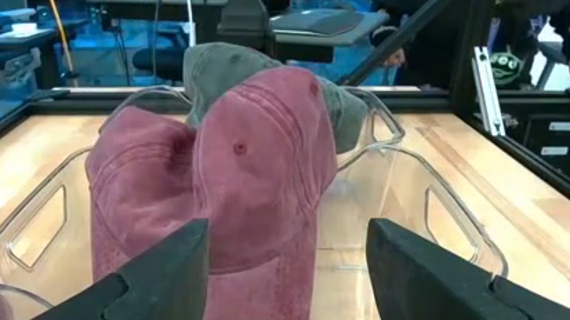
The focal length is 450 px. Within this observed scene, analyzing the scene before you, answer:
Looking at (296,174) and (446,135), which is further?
(446,135)

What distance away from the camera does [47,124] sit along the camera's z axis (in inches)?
26.41

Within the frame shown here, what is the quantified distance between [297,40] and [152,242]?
3.008 ft

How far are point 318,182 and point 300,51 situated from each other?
846 mm

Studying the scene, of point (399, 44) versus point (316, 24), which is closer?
point (399, 44)

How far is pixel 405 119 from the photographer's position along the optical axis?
2.452ft

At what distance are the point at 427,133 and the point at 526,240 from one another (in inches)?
11.28

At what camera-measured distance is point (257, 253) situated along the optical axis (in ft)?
0.791

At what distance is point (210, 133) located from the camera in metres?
0.250

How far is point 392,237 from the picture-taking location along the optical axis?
0.094 m

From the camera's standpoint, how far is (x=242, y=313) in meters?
0.234

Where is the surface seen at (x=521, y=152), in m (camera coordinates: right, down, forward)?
(0.320, -0.010, 0.631)

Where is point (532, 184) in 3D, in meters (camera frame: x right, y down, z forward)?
(0.290, 0.029, 0.547)

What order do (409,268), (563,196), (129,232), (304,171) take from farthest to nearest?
(563,196) > (304,171) > (129,232) > (409,268)

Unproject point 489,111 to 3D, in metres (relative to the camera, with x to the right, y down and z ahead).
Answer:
(0.310, -0.075, 0.705)

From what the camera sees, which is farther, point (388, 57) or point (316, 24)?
point (316, 24)

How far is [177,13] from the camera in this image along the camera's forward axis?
46.82 inches

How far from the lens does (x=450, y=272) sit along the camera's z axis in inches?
3.05

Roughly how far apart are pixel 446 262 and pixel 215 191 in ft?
0.543

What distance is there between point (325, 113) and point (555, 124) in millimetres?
669

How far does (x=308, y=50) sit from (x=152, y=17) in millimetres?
472

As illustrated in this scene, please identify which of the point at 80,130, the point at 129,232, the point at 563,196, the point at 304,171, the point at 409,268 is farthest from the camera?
the point at 80,130

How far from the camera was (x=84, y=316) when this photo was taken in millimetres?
58
